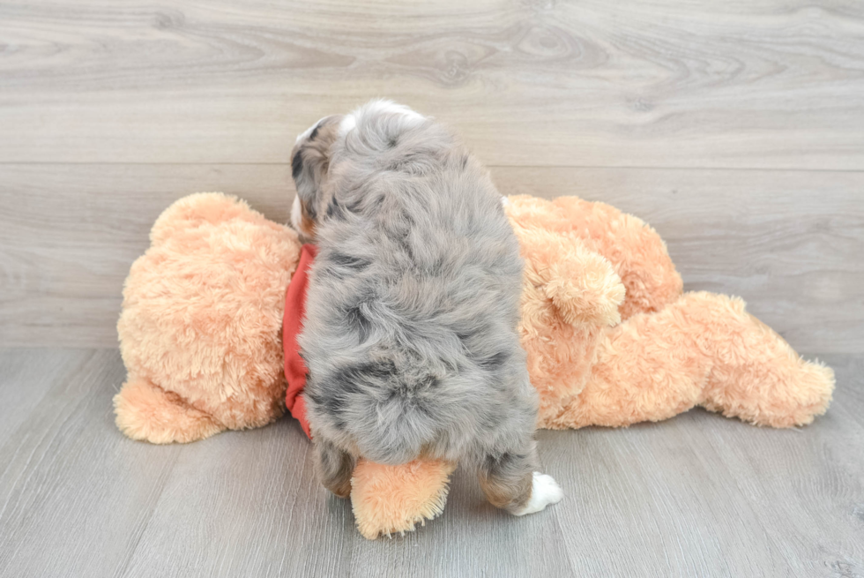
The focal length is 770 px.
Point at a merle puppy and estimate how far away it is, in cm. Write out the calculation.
Position in the image: (411, 305)
Endpoints: (361, 108), (492, 503)
Size in the image = sqrt((492 - 361)**2 + (503 - 108)**2) = 416 px
True size ~ 28.2 cm
Depth = focal length * true size / size in the image = 770 * 28.2 / 416 = 52.2 cm
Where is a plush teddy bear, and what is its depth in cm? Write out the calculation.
Position in the image: (564, 326)
Endpoints: (120, 331), (829, 373)
Size in the image = sqrt((829 - 120)**2 + (373 - 331)**2) = 710 px
True size ~ 61.3 cm
Depth = focal length * true size / size in the image = 770 * 61.3 / 710 = 66.5 cm
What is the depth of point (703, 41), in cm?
69.7
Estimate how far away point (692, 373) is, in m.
0.68
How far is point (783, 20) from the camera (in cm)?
69.2
